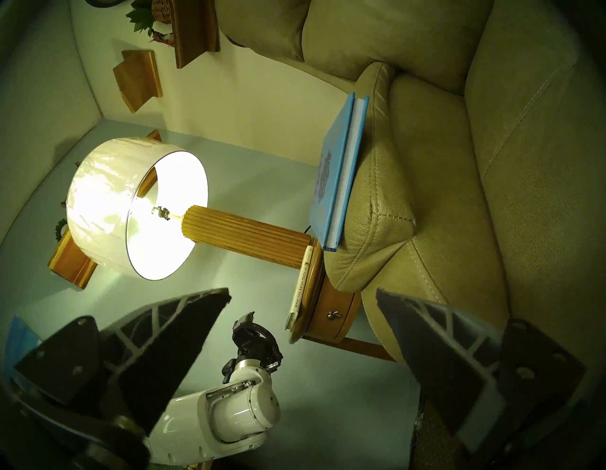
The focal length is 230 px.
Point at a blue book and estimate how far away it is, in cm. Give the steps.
Position in the image: (341, 141)
Endpoints: (321, 245), (351, 93)
Size in the image = √((351 − 321)² + (245 − 93)²) = 155 px
Physical size ≈ 15.7 cm
Depth = focal length × physical size ÷ size in the image = 230 × 15.7 ÷ 155 = 23.3 cm
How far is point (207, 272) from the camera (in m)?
1.041
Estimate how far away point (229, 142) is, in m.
1.516
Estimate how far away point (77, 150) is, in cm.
137.8
